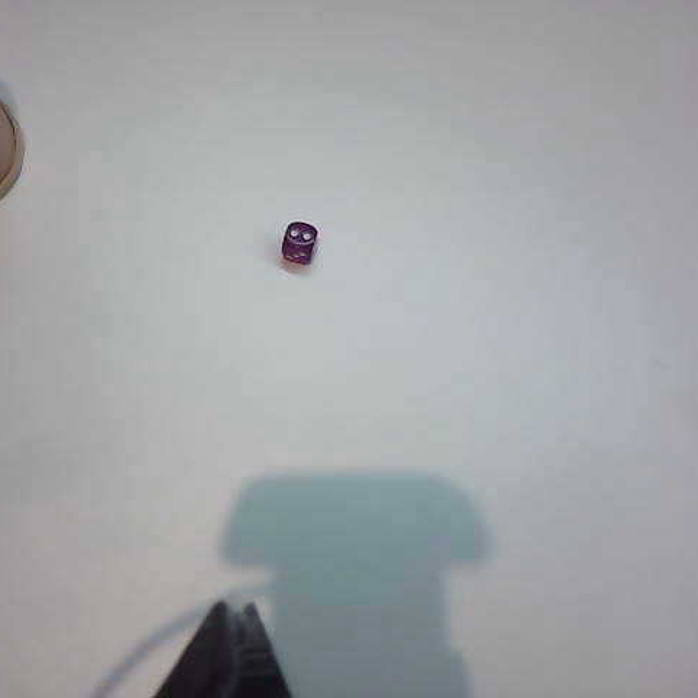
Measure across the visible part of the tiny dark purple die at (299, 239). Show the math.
Actual size ≈ 1.5 cm
Edges: (295, 261), (303, 223)
Size in pixels = sqrt((303 - 295)^2 + (261 - 223)^2) = 39 px
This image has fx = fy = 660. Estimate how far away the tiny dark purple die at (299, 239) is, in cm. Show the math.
Depth = focal length * actual size / size in pixels = 660 * 1.5 / 39 = 25.4 cm
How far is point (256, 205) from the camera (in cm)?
27.1
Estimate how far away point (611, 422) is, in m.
0.24
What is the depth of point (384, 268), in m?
0.26
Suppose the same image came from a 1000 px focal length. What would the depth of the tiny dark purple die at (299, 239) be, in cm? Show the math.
Depth = focal length * actual size / size in pixels = 1000 * 1.5 / 39 = 38.5 cm
